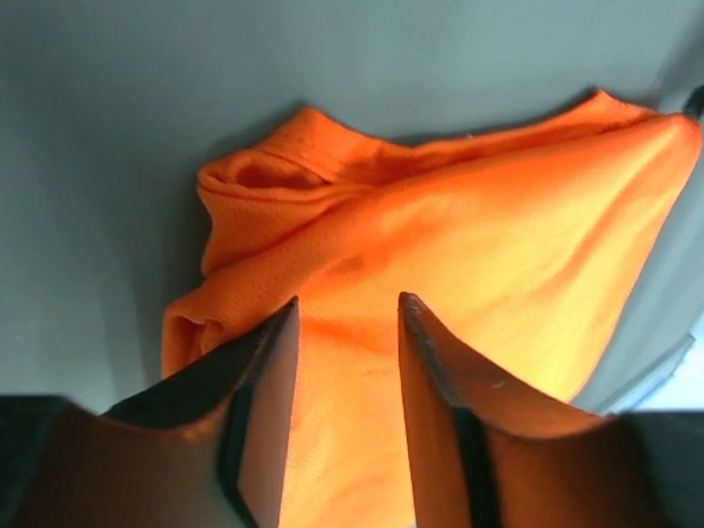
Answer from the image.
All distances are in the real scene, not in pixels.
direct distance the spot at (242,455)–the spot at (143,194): 0.063 metres.
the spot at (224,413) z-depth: 0.072 metres.
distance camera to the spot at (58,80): 0.091 metres.
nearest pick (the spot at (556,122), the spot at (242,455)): The spot at (242,455).
